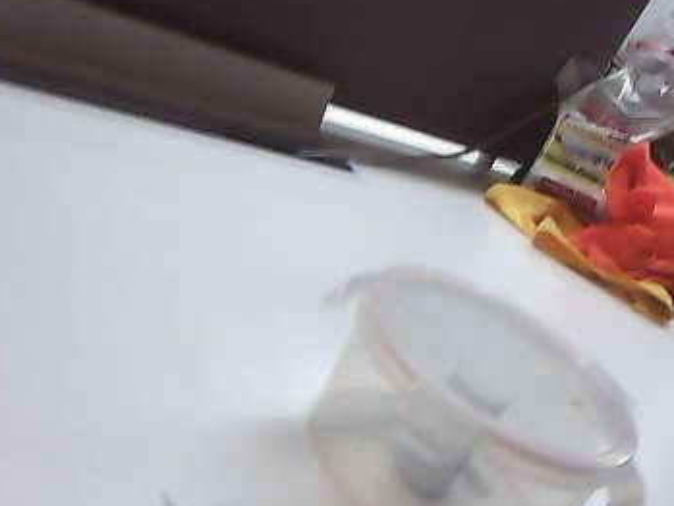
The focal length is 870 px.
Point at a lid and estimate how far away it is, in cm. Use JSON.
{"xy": [454, 340], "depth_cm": 50.5}
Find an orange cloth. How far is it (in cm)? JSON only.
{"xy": [651, 238], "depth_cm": 101.0}
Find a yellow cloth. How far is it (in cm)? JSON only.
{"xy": [535, 213], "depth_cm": 104.4}
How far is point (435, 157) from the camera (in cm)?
111.5
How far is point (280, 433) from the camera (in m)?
0.456
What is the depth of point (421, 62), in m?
1.021
